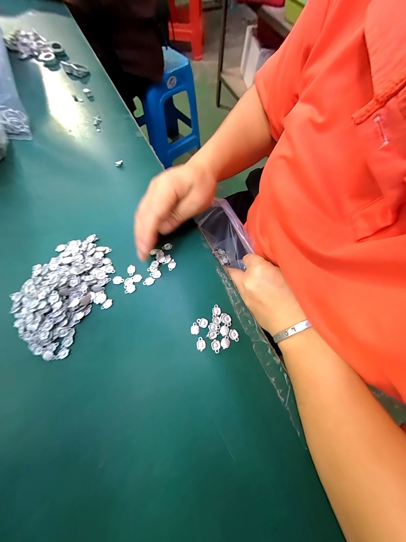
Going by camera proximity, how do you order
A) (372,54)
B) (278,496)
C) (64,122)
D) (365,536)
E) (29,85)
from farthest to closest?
(29,85)
(64,122)
(278,496)
(365,536)
(372,54)

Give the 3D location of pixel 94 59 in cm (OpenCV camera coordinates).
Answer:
(-23.8, -46.5, 39.6)

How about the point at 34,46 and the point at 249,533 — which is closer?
the point at 249,533

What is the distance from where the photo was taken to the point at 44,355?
7.74 inches

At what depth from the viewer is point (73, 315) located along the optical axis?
0.21 metres

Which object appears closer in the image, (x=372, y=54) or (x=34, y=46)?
(x=372, y=54)

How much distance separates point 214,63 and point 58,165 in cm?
204.4

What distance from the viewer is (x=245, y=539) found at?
0.631 feet

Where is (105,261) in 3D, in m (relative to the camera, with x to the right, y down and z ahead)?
(-0.127, -0.012, 0.235)

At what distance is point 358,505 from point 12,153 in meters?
0.60

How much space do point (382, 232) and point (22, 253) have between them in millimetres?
410

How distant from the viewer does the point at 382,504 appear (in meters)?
0.12

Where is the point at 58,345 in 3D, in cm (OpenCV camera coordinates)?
(-16.1, 8.3, 20.1)

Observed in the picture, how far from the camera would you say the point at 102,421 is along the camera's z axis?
7.57 inches

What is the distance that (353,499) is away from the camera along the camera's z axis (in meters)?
0.14

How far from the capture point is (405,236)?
4.38 inches

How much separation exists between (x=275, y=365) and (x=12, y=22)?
0.90 metres

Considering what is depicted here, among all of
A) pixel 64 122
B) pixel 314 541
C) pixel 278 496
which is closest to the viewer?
pixel 314 541

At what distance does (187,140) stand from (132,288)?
121.4 cm

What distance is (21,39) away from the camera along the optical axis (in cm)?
40.7

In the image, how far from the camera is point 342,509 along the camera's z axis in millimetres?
144

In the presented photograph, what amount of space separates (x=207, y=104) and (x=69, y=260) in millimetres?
1784

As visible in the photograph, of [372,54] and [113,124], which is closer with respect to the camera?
[372,54]
